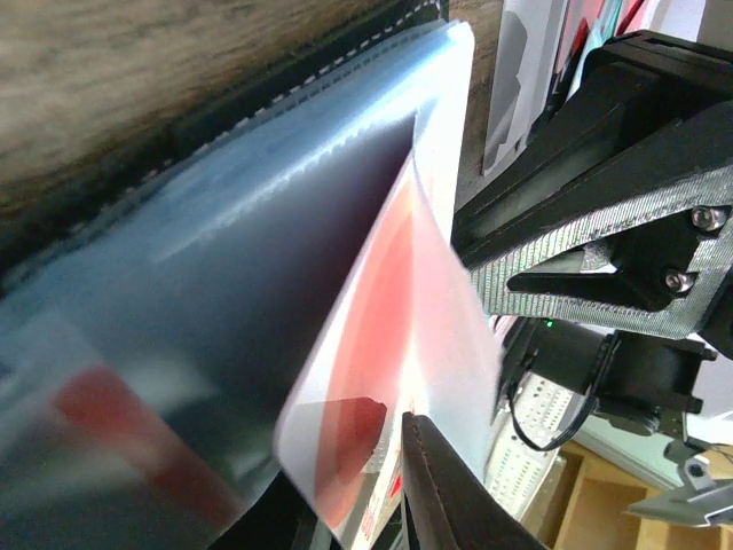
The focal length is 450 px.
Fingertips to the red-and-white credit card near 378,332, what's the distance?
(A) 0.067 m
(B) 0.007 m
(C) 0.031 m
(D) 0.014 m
(C)
